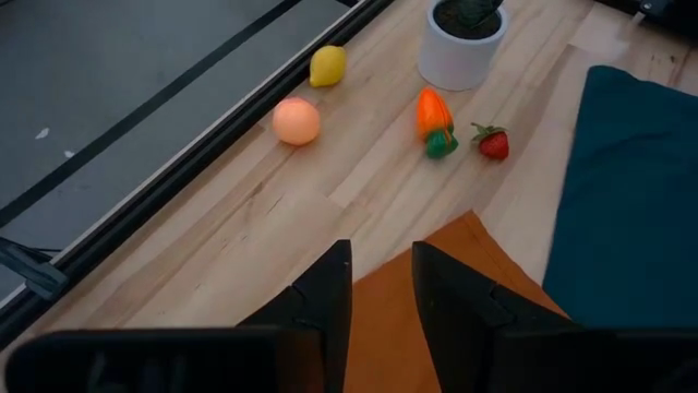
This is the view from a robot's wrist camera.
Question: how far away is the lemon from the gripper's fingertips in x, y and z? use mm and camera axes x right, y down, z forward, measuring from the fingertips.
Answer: (-38, -188, 322)

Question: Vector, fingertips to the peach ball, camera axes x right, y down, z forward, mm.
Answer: (-69, -111, 273)

